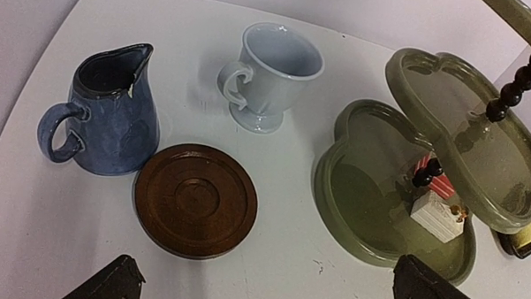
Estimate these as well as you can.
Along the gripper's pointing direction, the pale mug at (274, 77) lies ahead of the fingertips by 20 cm.
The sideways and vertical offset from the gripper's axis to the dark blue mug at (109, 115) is 12 cm to the left and 0 cm up.
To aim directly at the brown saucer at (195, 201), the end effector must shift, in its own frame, down.
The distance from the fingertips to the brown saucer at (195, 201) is 17 cm.
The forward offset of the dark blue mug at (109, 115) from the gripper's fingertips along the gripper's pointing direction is 13 cm.
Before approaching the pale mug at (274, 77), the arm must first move 0 cm to the right and 1 cm up.
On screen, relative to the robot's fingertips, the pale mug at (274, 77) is higher.
